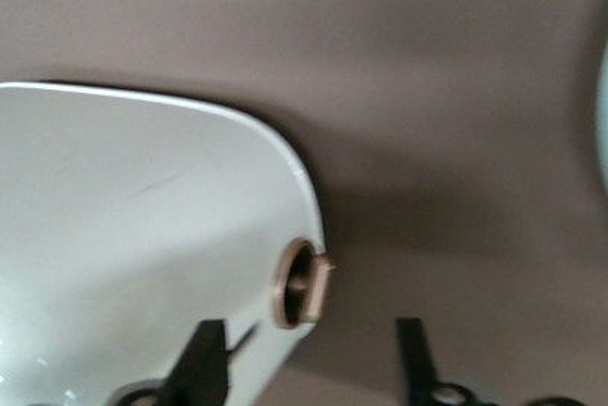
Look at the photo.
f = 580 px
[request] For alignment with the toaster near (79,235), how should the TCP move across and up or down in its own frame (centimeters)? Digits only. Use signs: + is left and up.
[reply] (7.1, 2.4)
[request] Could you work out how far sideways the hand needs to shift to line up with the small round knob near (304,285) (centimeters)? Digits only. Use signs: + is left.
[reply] 1.0
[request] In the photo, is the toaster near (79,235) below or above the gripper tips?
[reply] above
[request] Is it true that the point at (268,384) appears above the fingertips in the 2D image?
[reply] no
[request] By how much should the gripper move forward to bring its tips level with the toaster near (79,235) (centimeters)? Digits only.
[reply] 1.8
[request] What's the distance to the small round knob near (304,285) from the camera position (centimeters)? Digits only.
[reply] 23.1
